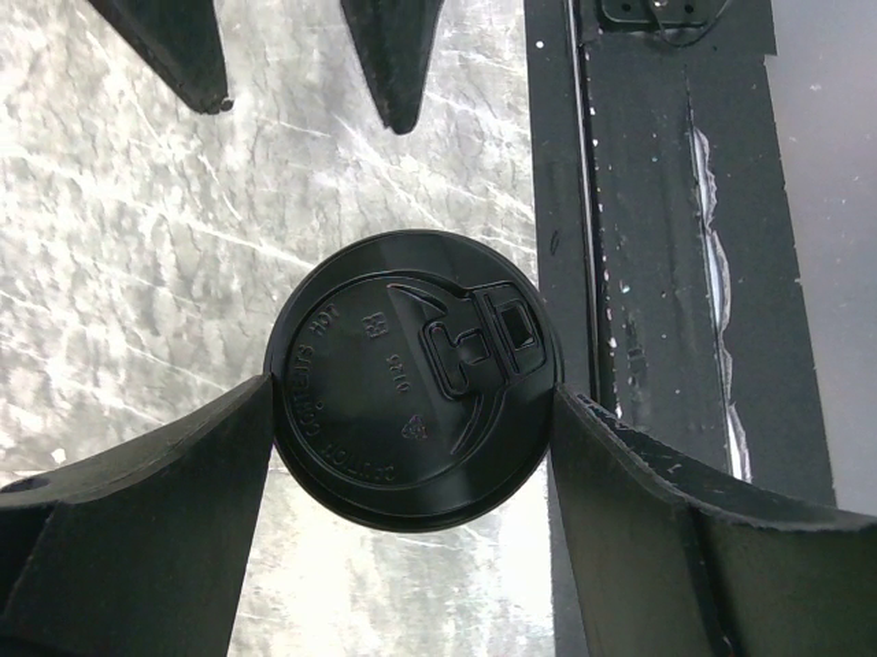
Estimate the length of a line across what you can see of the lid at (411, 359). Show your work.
True span ≈ 8.3 cm
Endpoints: (393, 232), (436, 529)
Apparent span = sqrt((436 - 393)^2 + (529 - 232)^2) = 300 px
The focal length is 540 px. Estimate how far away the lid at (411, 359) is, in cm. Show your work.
Depth = focal length * true span / apparent span = 540 * 8.3 / 300 = 14.9 cm
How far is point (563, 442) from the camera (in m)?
0.131
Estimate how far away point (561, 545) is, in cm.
28.1
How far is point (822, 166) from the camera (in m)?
0.323
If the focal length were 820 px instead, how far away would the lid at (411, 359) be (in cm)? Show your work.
Depth = focal length * true span / apparent span = 820 * 8.3 / 300 = 22.7 cm
